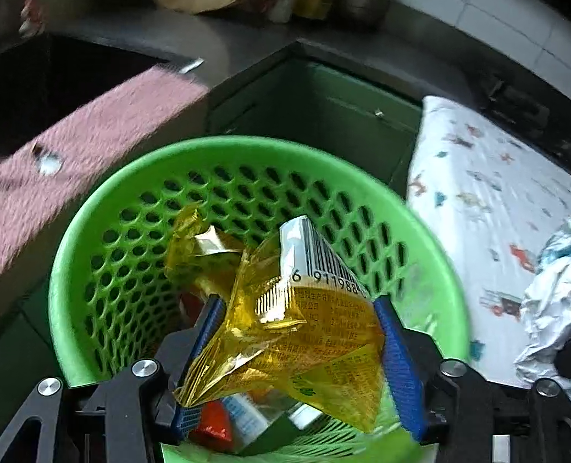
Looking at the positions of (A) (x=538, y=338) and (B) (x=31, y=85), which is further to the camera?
(B) (x=31, y=85)

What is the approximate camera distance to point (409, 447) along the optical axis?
5.49 inches

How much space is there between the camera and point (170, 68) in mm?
391

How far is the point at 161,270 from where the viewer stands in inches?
12.02

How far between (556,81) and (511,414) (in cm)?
134.8

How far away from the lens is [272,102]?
66.2 centimetres

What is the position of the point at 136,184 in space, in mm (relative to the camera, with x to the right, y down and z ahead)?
(-110, -33, 230)

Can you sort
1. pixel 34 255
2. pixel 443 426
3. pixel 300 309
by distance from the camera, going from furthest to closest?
pixel 34 255 → pixel 300 309 → pixel 443 426

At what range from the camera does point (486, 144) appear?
46.9 centimetres

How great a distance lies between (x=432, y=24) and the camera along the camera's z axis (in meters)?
0.912

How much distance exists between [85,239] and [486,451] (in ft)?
0.711

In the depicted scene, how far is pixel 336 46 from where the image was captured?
658 millimetres

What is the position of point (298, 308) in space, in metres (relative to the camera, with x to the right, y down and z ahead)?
(0.003, 0.020, 0.085)

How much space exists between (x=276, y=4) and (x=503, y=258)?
70.6cm

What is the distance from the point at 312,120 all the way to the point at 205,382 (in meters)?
0.747

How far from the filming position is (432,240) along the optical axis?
0.251 metres

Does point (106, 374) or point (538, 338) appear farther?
point (106, 374)

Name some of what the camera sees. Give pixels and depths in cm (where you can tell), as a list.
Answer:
- yellow snack wrapper (296, 334): 8.4 cm
- pink towel (21, 203): 20.8 cm
- green mesh basket (87, 214)
